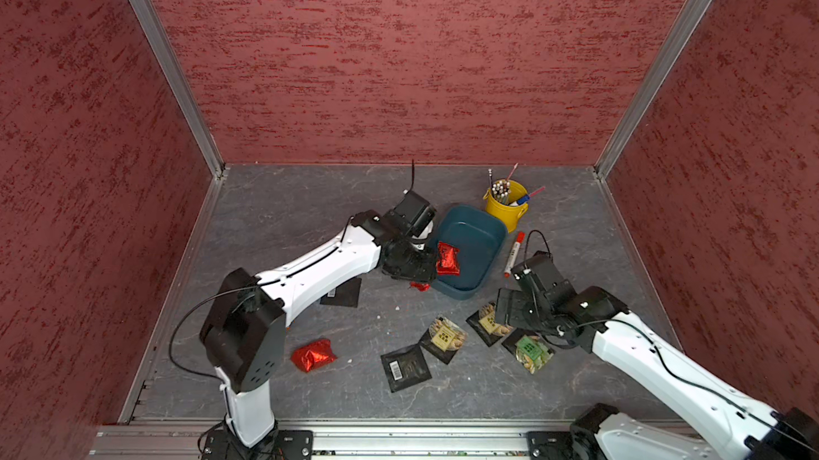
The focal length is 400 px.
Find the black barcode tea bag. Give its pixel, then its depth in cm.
(405, 367), 85.8 cm
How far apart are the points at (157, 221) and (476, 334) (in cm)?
79.9
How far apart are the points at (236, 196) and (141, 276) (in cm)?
33.9
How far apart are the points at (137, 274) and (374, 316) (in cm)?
53.3
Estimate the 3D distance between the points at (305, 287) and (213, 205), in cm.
78.2
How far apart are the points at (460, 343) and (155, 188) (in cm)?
79.2
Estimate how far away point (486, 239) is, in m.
1.069
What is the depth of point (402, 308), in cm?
94.5
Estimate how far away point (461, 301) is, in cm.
95.8
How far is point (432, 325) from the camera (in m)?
0.917
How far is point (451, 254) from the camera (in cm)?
99.2
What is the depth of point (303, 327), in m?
0.916
